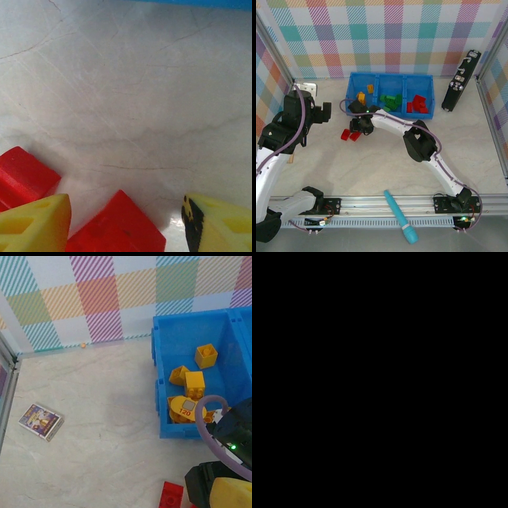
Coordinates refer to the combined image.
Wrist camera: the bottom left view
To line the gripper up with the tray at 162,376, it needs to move 12.0 cm to the right.
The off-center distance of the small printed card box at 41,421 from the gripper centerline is 11.0 cm to the left.
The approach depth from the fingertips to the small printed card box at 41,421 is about 38.4 cm.
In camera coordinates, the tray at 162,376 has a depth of 41.1 cm.
